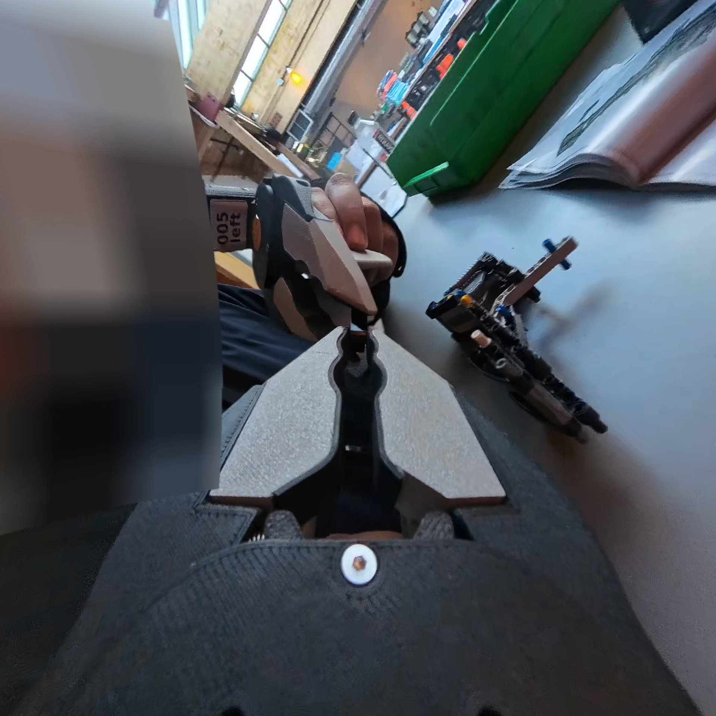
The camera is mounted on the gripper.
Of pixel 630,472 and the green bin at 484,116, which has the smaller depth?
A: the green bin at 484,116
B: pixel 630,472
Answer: B
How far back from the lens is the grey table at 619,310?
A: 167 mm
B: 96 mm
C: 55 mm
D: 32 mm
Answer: A
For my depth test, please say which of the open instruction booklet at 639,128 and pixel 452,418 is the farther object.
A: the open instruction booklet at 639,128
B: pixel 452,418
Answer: A
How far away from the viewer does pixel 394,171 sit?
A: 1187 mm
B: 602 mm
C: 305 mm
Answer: B
